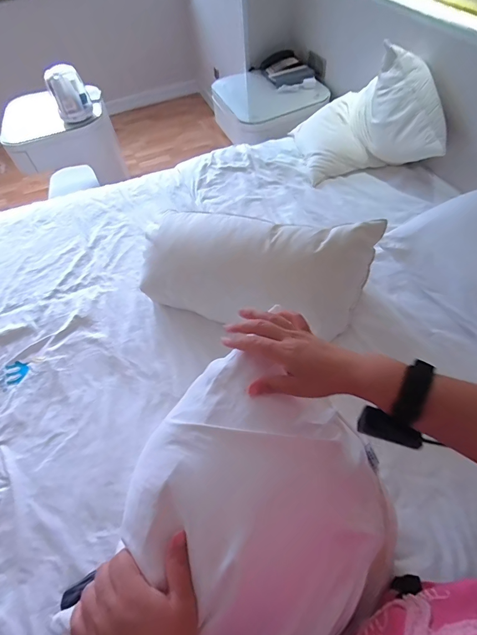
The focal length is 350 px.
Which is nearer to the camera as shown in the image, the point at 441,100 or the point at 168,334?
the point at 168,334

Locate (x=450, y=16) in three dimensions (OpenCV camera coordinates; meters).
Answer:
(0.785, -1.118, 1.312)

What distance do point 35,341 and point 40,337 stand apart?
0.020 meters

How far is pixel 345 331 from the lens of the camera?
1.067 metres

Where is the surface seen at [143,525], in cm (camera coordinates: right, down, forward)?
(-10.0, 21.8, 37.1)

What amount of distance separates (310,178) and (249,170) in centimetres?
27.0

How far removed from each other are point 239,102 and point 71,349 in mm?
1825

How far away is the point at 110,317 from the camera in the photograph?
3.814ft

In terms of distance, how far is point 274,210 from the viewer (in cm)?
140.0

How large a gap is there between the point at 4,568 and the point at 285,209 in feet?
4.430

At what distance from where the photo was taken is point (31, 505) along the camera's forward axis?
84.7 centimetres

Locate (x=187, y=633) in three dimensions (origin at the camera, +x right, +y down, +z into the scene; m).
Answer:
(-0.047, 0.293, 0.328)

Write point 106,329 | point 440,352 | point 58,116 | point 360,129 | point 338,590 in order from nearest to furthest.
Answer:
point 338,590
point 440,352
point 106,329
point 360,129
point 58,116

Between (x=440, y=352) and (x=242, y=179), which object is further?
(x=242, y=179)

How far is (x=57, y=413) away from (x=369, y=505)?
0.869 meters

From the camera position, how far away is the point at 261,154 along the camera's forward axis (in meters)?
1.669

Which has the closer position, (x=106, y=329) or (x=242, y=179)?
(x=106, y=329)

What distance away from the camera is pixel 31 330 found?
1155 millimetres

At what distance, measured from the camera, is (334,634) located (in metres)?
0.375

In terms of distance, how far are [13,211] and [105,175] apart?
0.805 meters

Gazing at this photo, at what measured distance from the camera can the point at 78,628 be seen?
1.123ft

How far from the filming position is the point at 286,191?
1528 millimetres

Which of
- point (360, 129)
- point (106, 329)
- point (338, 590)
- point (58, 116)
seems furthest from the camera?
point (58, 116)
